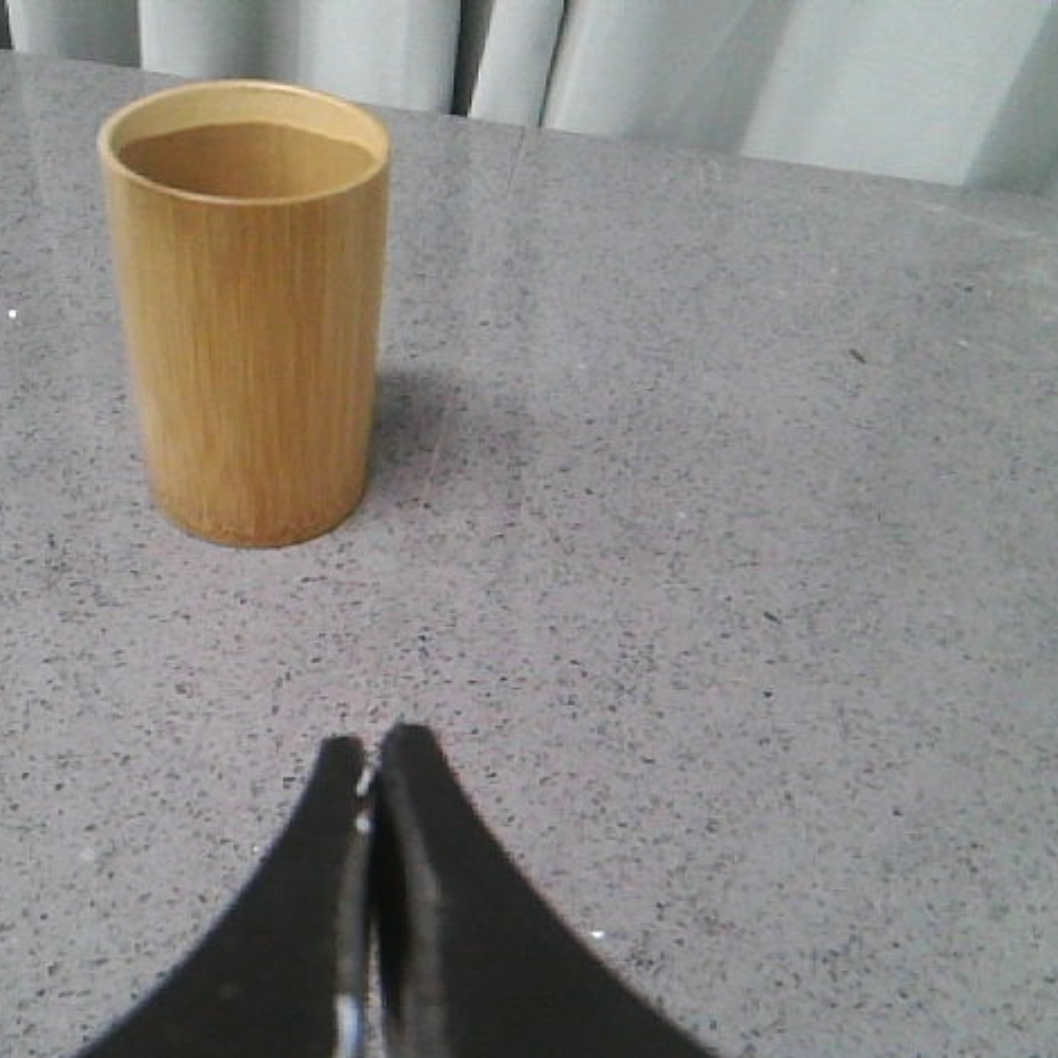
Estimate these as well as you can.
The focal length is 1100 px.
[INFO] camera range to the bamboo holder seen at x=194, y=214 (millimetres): 290
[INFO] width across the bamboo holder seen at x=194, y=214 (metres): 0.075
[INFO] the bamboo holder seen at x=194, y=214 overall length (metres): 0.146
